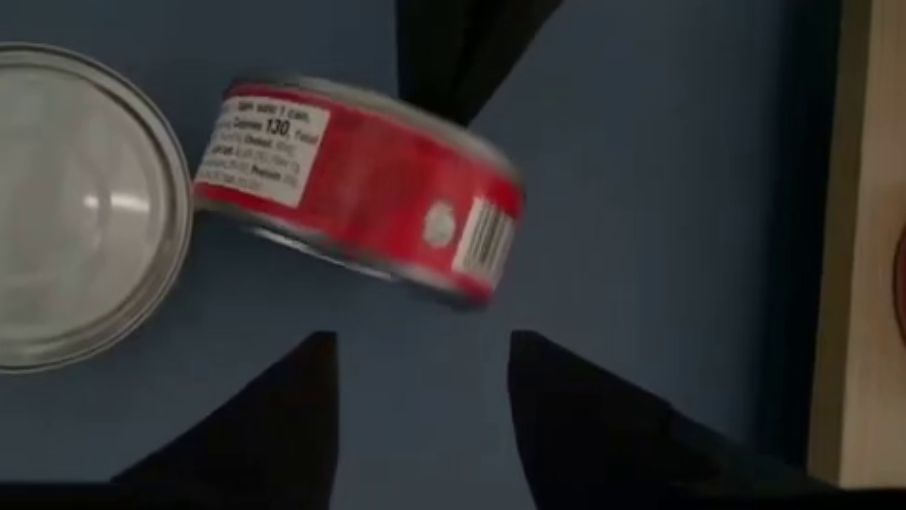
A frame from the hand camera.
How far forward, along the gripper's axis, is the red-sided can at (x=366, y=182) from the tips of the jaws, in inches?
0.6 inches
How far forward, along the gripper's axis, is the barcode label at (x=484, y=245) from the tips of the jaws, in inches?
0.7 inches
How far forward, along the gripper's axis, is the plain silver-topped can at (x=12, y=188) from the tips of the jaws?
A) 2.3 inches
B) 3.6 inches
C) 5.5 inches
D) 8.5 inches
A
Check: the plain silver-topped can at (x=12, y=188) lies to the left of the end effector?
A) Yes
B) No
A
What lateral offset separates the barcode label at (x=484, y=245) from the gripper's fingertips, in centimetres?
1.3 centimetres right
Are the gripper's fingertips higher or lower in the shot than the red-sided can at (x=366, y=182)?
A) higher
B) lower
B
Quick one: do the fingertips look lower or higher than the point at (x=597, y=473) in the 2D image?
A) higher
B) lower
A
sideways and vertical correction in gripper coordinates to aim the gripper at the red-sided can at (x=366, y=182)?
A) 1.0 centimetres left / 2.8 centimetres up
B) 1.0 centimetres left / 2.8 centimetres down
A
